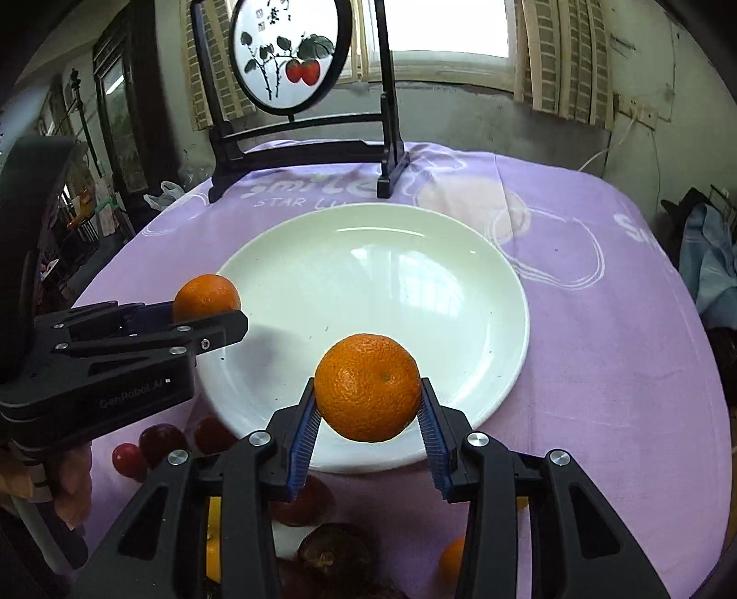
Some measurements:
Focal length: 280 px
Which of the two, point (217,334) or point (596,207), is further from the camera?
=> point (596,207)
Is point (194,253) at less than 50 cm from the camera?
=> yes
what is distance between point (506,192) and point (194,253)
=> 43.3 cm
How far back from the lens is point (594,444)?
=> 13.0 cm
